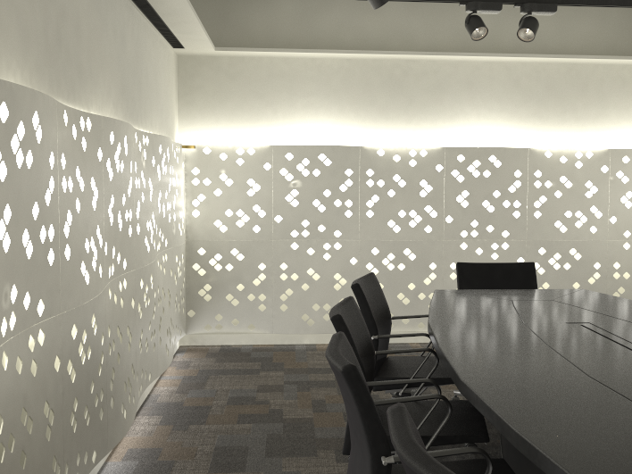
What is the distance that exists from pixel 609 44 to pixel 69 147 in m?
4.31

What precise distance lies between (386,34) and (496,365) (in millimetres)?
3783

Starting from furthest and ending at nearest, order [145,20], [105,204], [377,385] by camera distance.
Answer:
[145,20] > [105,204] > [377,385]

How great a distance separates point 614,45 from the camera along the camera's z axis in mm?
5600

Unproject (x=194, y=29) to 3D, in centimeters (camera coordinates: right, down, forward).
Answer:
(-69, -118, 453)

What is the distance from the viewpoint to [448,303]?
3337 mm

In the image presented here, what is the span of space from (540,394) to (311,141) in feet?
12.7

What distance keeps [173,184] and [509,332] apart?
9.15ft

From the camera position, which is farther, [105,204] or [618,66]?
[618,66]

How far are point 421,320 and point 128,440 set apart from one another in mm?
2541

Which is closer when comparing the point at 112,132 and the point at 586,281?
the point at 112,132

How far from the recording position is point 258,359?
521 cm

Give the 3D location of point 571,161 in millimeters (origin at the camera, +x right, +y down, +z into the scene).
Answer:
(1814, -538, 5525)

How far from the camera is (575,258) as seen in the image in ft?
18.2

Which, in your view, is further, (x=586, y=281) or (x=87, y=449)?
(x=586, y=281)

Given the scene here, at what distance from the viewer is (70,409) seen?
259 cm

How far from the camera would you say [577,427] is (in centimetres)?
165

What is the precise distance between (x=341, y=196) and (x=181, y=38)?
4.88ft

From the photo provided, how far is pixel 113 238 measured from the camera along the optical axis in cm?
328

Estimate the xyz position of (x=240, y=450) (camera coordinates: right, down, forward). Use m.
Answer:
(-0.33, 0.93, 3.46)

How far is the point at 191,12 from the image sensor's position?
4.07m

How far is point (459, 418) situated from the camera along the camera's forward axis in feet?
8.52

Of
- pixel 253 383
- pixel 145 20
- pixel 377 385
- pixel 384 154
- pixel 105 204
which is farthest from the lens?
pixel 384 154
